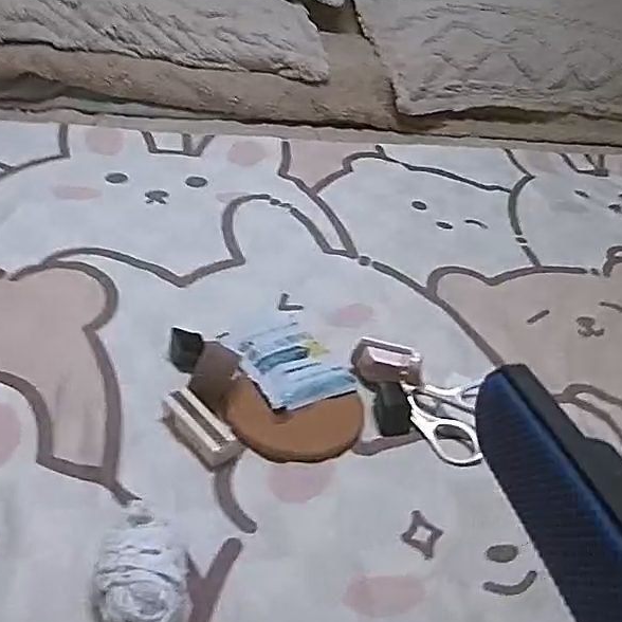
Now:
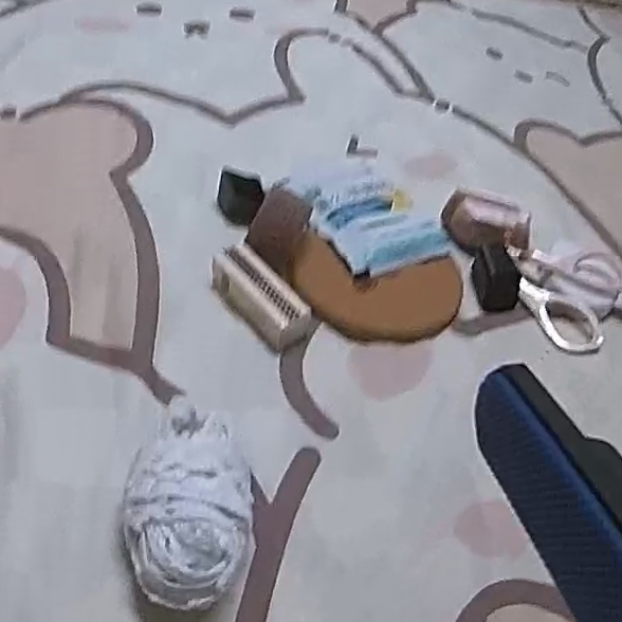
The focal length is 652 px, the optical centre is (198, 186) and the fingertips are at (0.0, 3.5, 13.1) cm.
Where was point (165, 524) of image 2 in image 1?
[123, 585]
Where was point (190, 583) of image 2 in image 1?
out of view
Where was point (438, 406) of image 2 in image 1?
[337, 508]
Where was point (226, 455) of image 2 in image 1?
[168, 539]
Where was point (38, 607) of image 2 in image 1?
out of view
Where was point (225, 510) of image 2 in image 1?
[165, 576]
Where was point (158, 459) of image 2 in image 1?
[119, 542]
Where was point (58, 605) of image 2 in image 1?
out of view
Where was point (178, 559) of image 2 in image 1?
[132, 607]
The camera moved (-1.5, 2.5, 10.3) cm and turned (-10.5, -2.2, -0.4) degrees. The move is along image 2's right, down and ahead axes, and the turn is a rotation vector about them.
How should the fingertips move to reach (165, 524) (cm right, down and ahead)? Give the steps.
In image 1: (123, 585)
Lens distortion: too large to triangulate
Depth by eye ~ 19.4 cm
Right of the camera ~ -1.1 cm
Down from the camera ~ 11.1 cm
From the fingertips = (right, down, depth) - fingertips = (-1.1, 11.1, 19.4) - (0.0, 3.5, 13.1) = (-1.1, 7.6, 6.3) cm
Between the fingers? no
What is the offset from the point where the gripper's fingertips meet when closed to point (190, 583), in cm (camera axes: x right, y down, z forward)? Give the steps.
In image 1: out of view, so can't triangulate
Depth by eye ~ 18.0 cm
Right of the camera ~ -0.2 cm
Down from the camera ~ 12.6 cm
From the fingertips = (right, down, depth) - fingertips = (-0.2, 12.6, 18.0) - (0.0, 3.5, 13.1) = (-0.2, 9.1, 4.9) cm
Between the fingers? no
